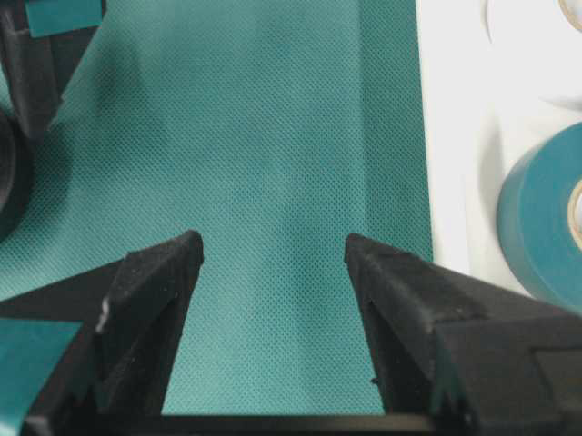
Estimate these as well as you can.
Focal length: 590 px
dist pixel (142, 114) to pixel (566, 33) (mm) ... 158
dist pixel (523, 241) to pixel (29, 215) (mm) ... 175
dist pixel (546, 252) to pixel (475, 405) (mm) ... 139
